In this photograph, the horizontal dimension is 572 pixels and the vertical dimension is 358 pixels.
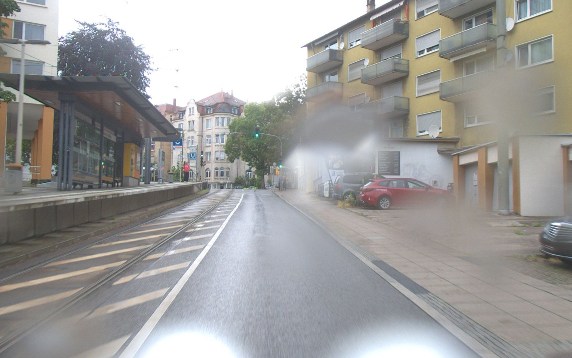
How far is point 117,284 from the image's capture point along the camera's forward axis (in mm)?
6735

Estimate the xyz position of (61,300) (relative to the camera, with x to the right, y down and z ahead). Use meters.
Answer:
(-2.60, 1.33, 5.84)

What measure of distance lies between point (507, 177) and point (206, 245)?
550 inches

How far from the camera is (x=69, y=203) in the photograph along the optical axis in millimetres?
13258

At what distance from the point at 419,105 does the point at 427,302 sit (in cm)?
3234

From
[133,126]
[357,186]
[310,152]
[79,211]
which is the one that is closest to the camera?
[79,211]

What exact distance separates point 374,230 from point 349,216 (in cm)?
501

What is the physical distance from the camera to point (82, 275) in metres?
7.37

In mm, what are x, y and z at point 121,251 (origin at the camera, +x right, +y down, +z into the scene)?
(-3174, 1336, 9721)

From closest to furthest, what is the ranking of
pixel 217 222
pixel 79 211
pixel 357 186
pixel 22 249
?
pixel 22 249 < pixel 79 211 < pixel 217 222 < pixel 357 186

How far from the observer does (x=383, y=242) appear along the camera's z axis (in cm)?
1175

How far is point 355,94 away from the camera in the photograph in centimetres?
4322

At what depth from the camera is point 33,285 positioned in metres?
6.66

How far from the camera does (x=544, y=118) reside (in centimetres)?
2855

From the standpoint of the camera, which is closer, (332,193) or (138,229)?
(138,229)

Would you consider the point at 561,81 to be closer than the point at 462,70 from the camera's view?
Yes

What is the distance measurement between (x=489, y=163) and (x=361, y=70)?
21.7 meters

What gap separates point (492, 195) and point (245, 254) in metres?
16.6

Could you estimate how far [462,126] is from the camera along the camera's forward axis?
3340 cm

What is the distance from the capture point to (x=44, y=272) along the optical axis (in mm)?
7528

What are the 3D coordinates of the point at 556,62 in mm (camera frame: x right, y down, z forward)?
(15116, -6179, 28038)

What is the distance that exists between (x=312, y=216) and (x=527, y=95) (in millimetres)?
17798
